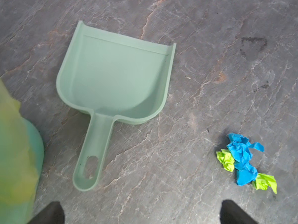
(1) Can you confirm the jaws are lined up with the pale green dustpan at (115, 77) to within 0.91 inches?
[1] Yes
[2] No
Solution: 2
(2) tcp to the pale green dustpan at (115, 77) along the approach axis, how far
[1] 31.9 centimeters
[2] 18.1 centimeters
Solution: 2
